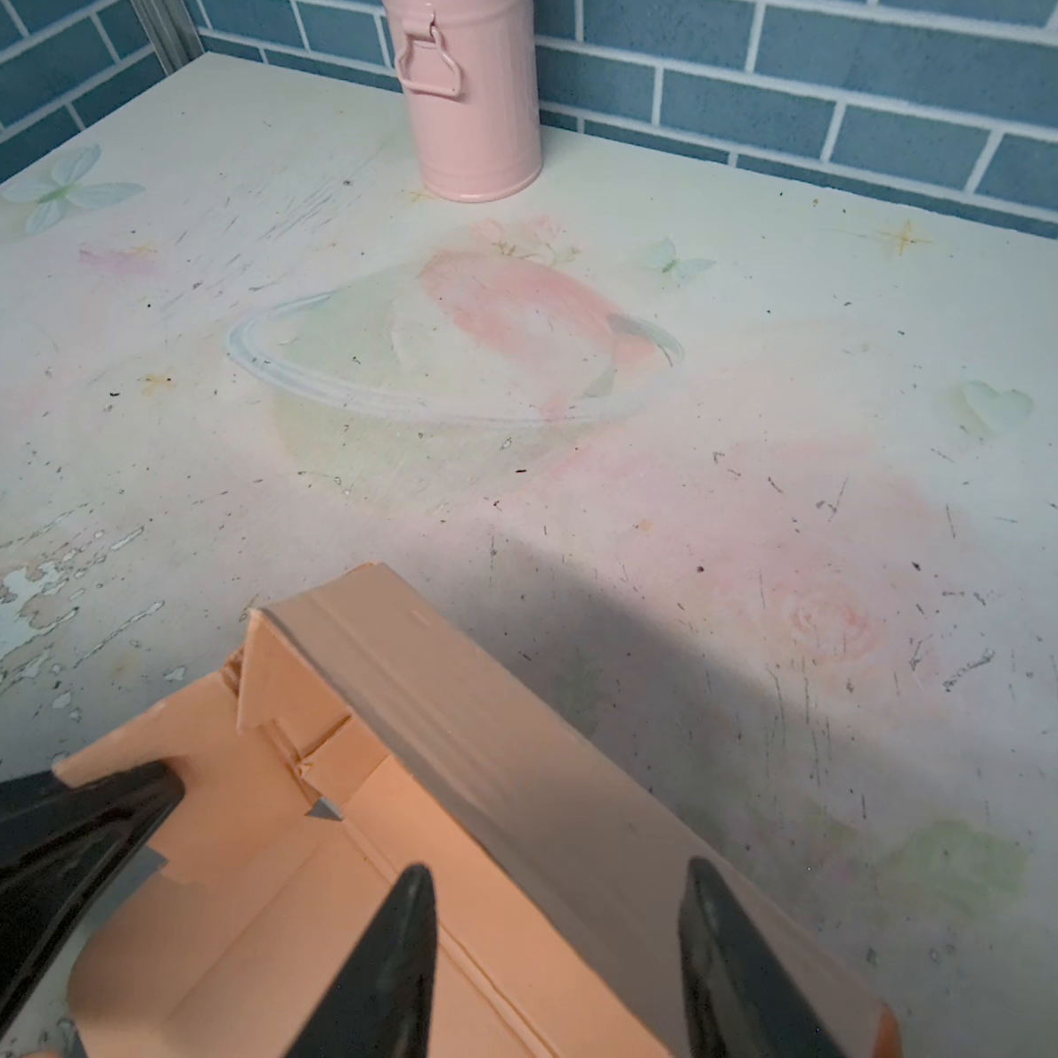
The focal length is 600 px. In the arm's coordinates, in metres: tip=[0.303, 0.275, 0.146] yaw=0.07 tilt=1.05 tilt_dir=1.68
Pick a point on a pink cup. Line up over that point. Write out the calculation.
Pink cup: at (458, 31)
Spot straight below the gripper: (570, 939)
Offset right in the image ≈ -0.049 m
Offset up in the image ≈ 0.425 m
Image right, in the arm's axes = (cos(yaw), sin(yaw)) = (cos(0.07), sin(0.07)) = (0.998, 0.070)
Image up, in the arm's axes = (-sin(yaw), cos(yaw)) = (-0.070, 0.998)
Move = offset right × image right + offset up × image up = -0.049 × (0.998, 0.070) + 0.425 × (-0.070, 0.998) = (-0.079, 0.421) m
Target = tip + move = (0.303, 0.275) + (-0.079, 0.421) = (0.224, 0.696) m
Length of the move = √((-0.079)² + 0.421²) = 0.428 m
Lined up to begin with (within 0.02 m)? 0.428 ≥ 0.02, so no
